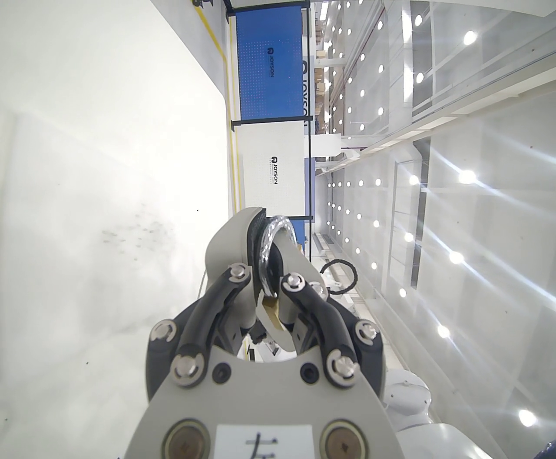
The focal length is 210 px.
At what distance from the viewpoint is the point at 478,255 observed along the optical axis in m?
3.23

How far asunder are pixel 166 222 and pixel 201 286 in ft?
0.65

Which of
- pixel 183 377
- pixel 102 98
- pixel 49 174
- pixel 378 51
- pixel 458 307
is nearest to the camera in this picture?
pixel 183 377

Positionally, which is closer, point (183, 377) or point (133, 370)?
point (183, 377)

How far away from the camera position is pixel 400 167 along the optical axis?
465.9 cm

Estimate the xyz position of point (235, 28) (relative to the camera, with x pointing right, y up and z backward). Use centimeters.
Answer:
(-44.2, 255.0, -249.1)

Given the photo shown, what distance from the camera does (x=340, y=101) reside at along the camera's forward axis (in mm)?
6203

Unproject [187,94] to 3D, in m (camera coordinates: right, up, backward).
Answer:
(-0.157, 0.256, -0.385)

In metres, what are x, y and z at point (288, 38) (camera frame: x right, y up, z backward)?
(0.220, 2.364, -2.453)

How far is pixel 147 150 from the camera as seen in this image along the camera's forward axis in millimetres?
280

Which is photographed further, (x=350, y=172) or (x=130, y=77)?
(x=350, y=172)

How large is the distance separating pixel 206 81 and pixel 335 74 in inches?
286.81

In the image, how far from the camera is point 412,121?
400.5 cm

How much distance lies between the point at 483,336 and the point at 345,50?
7089mm

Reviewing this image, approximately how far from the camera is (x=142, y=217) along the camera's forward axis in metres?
0.28

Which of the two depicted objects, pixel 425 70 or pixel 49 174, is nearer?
pixel 49 174

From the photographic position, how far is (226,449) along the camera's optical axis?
44mm

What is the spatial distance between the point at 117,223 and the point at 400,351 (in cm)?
617.9

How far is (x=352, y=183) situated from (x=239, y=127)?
4.81 metres

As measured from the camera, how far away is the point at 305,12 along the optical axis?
2.39 meters

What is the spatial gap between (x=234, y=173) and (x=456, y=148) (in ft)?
12.88

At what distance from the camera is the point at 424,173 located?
13.493 ft

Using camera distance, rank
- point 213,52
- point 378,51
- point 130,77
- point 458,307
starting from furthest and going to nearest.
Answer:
point 378,51 > point 458,307 > point 213,52 > point 130,77
